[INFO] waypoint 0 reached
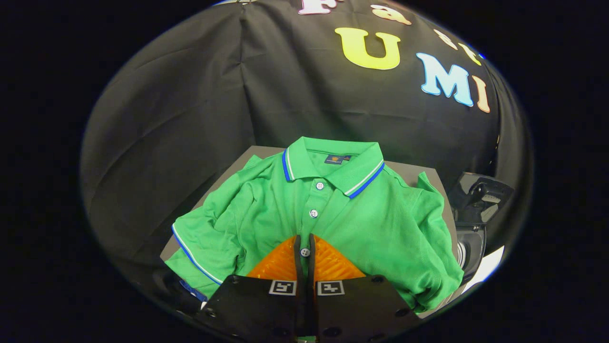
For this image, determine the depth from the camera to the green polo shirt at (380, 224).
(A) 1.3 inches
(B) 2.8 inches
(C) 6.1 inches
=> (C)
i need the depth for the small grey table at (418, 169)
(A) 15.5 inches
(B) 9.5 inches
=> (B)
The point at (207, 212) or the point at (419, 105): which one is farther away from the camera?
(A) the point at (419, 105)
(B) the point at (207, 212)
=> (A)
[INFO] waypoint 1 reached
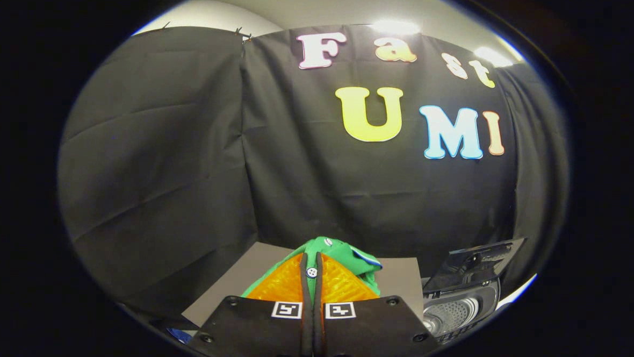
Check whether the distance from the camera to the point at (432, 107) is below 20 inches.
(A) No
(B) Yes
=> (A)
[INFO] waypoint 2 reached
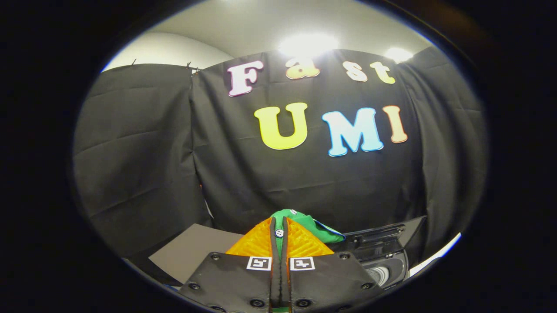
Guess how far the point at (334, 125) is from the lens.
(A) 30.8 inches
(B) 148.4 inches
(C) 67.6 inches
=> (A)
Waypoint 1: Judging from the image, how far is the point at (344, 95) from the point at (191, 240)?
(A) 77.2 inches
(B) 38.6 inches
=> (B)
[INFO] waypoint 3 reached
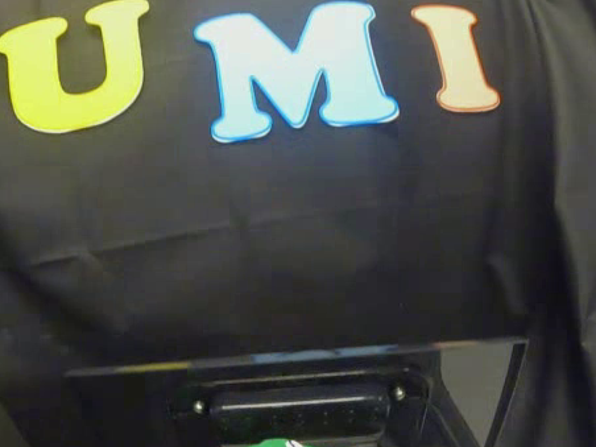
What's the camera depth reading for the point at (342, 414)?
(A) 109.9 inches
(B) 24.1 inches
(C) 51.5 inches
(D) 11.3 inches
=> (D)
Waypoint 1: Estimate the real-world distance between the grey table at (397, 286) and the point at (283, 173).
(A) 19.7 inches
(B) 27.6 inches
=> (B)
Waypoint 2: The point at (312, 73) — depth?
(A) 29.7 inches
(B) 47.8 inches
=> (A)
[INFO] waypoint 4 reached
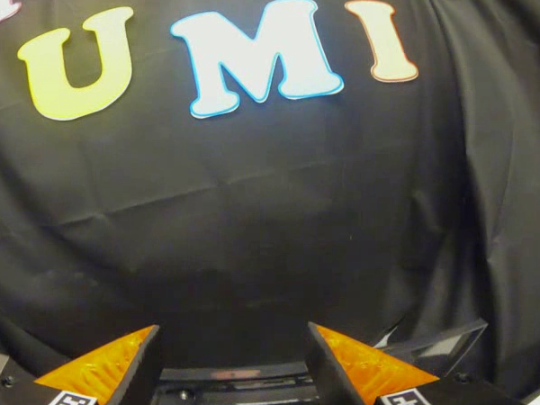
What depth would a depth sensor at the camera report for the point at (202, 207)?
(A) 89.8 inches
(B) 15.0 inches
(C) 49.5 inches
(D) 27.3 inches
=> (D)
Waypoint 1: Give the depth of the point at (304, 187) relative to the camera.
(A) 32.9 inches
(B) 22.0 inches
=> (A)
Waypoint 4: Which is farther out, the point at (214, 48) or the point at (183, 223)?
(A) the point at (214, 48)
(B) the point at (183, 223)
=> (B)
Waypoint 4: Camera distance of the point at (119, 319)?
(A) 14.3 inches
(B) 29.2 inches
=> (B)
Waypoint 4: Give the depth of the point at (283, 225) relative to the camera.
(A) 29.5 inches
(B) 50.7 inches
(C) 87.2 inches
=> (A)
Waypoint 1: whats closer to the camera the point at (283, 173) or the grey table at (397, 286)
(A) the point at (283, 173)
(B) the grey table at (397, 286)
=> (B)
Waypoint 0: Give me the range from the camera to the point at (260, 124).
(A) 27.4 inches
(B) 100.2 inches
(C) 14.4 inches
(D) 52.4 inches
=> (A)
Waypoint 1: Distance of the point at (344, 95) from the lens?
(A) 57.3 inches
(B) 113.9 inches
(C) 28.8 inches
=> (C)
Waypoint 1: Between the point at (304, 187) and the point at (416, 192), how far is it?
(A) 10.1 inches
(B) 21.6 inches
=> (B)
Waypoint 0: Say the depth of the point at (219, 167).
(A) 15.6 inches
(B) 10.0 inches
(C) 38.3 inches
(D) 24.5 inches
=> (D)
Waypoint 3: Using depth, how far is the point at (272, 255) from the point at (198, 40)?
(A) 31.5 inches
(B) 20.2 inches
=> (B)
